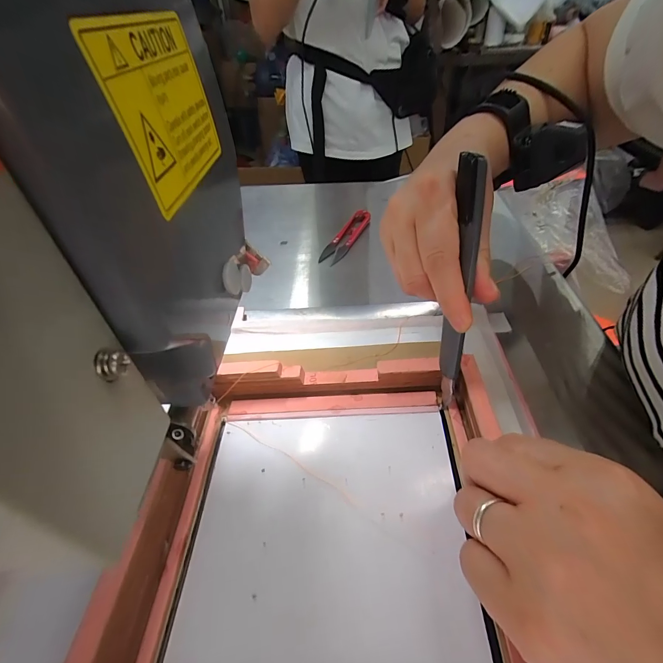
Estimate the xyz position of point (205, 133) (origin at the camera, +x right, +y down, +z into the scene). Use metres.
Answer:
(-0.043, -0.068, 0.127)

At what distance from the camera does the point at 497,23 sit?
5.348ft

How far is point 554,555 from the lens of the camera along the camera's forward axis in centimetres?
10.4

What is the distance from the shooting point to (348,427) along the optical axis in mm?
226

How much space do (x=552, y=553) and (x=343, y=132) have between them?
1.076 m

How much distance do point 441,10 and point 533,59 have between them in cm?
164.9

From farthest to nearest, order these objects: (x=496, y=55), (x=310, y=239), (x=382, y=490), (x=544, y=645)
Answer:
(x=496, y=55) → (x=310, y=239) → (x=382, y=490) → (x=544, y=645)

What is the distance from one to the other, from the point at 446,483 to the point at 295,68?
1093 millimetres

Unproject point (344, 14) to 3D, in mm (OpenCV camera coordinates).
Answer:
(32, -700, 822)

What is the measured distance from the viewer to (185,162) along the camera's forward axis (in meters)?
0.110

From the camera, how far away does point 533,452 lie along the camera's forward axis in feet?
0.459

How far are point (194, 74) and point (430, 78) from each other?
101.0 cm

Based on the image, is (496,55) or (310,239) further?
(496,55)

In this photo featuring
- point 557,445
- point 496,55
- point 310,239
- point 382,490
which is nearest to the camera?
point 557,445

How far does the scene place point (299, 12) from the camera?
0.778m

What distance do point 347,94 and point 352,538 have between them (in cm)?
102.8

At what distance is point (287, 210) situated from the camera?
49.7cm

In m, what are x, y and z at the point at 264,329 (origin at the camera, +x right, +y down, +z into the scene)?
(-0.058, 0.000, 0.306)

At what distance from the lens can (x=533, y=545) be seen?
111 millimetres

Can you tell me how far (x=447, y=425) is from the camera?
0.221 metres

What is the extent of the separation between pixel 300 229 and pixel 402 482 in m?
0.351

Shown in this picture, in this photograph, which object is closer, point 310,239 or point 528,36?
point 310,239
